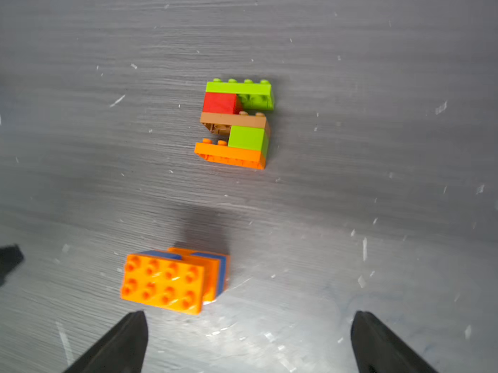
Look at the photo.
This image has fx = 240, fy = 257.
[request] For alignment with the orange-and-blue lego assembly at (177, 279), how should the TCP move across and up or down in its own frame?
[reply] 57 millimetres left, 43 millimetres down.
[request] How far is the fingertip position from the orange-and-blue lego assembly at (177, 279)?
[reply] 94 millimetres.
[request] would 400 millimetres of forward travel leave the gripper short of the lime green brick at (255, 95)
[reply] No.
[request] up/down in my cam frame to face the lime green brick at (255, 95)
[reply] Up.
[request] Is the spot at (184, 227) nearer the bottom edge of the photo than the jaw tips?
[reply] No.
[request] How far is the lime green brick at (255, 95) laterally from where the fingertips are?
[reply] 2 millimetres left.
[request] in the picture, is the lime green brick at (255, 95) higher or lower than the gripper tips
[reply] Higher.
